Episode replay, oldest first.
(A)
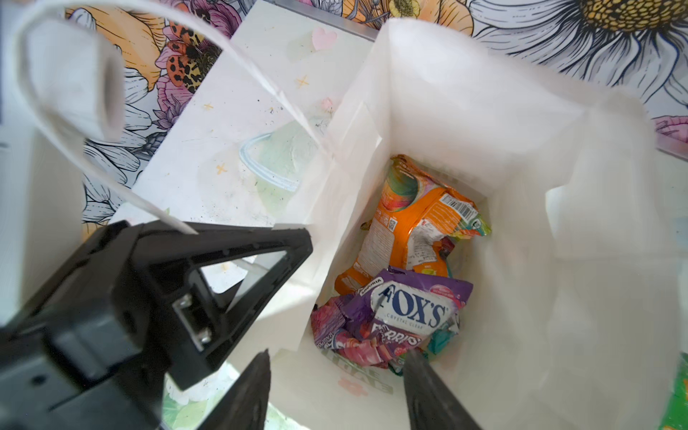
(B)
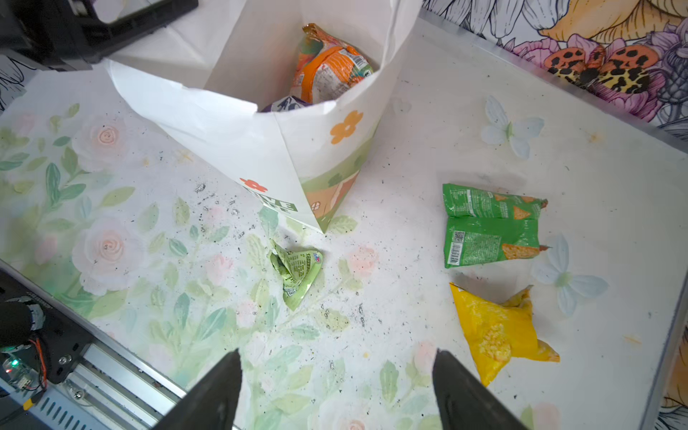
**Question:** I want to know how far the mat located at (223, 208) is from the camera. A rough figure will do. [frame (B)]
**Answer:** 15 inches

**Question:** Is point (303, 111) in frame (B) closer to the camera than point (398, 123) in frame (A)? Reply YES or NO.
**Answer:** YES

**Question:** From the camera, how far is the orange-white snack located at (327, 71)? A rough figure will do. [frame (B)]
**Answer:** 10 inches

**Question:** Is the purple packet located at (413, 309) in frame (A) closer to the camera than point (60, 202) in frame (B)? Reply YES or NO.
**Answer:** YES

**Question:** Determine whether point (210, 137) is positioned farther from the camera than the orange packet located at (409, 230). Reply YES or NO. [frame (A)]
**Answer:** YES

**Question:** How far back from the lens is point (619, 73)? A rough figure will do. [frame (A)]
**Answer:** 13 inches

